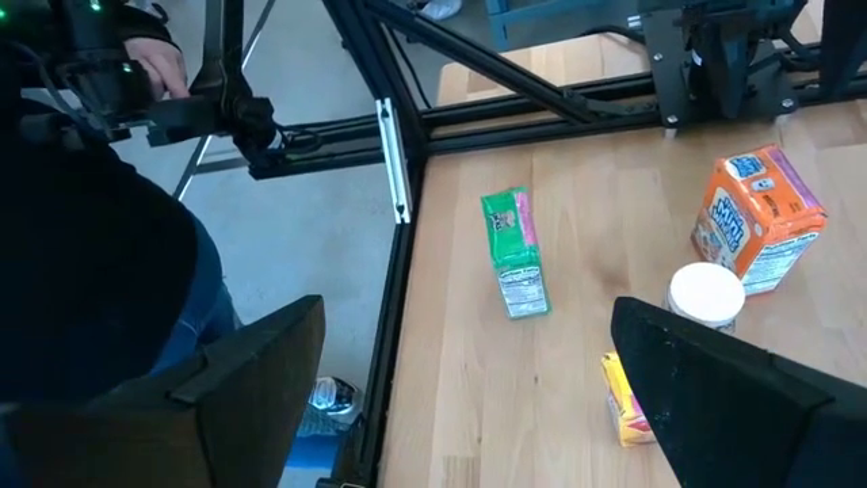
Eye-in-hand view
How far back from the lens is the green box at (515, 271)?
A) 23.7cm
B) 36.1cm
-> B
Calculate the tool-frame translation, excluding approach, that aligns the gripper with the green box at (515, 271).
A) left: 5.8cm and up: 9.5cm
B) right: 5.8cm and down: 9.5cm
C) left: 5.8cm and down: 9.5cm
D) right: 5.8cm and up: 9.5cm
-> B
